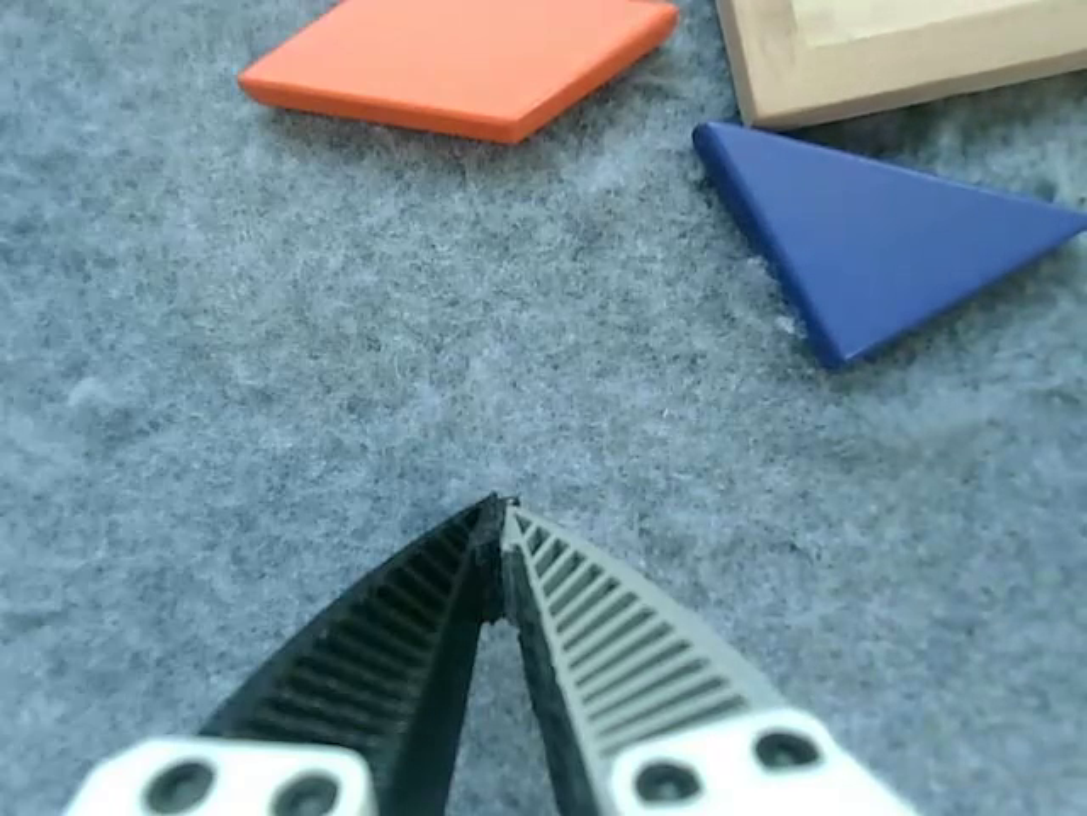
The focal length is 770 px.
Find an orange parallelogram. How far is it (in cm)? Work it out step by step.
Location: (462, 62)
Edges: (242, 72), (620, 72)
Size in pixels = 620 - 242 = 378 px
True size ~ 6.3 cm
Distance from the camera = focal length * true size / size in pixels = 770 * 6.3 / 378 = 12.8 cm
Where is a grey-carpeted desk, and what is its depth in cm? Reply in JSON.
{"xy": [219, 356], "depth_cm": 13.6}
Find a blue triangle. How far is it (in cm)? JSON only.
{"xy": [873, 230], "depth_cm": 12.0}
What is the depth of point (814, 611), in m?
0.125
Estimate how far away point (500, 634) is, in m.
0.130
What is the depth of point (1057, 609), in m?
0.122
